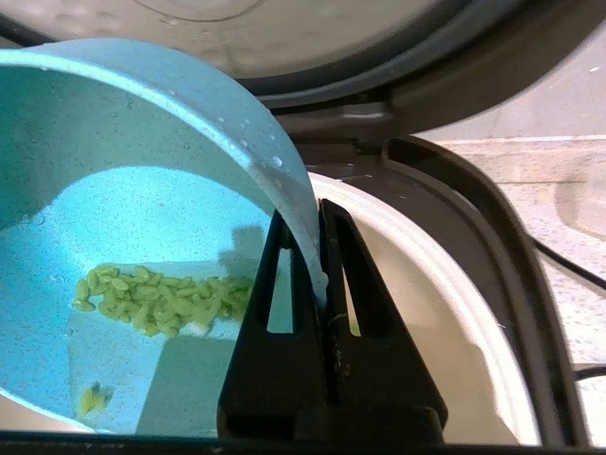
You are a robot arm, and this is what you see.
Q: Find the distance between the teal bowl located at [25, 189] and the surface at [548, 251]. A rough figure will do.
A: Around 371 mm
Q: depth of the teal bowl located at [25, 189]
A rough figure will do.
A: Around 139 mm
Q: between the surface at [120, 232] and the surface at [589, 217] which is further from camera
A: The surface at [589, 217]
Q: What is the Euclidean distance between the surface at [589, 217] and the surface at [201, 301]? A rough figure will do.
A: Around 346 mm
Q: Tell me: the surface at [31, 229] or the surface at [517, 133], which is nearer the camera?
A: The surface at [31, 229]
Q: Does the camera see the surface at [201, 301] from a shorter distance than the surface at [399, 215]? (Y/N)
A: Y
